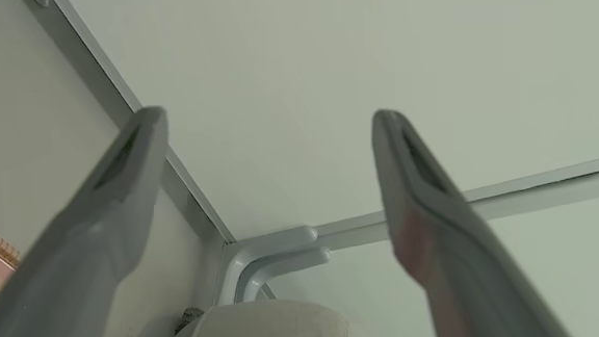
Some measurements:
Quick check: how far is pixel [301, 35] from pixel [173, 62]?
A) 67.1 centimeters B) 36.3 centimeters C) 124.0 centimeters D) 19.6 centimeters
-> D)
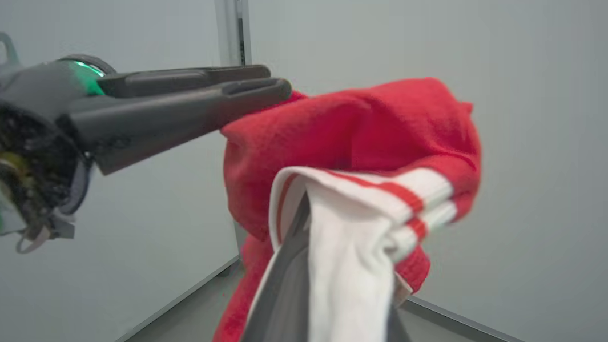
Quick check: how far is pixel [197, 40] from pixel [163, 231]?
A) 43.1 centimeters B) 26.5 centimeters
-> A)
